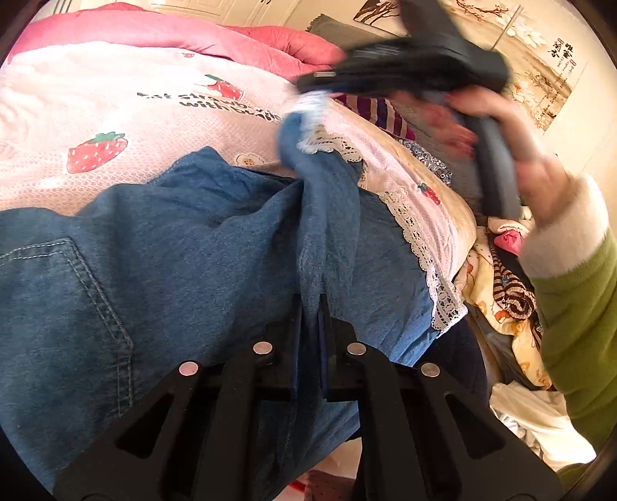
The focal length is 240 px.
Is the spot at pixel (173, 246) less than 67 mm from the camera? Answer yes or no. no
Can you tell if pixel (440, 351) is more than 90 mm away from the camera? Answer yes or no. yes
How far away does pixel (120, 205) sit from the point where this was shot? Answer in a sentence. Along the camera's viewing axis, pixel (120, 205) is 96 mm out.
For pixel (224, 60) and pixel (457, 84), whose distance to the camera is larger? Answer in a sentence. Of the pair pixel (224, 60) and pixel (457, 84), the one farther out is pixel (224, 60).
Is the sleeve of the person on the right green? Yes, it's green.
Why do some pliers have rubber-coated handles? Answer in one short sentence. The rubber coating makes them more comfortable and less slippery to hold.
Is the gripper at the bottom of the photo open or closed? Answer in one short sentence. The gripper is nearly closed, with only a narrow gap between its fingers.
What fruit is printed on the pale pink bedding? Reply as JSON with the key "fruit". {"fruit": "strawberry"}
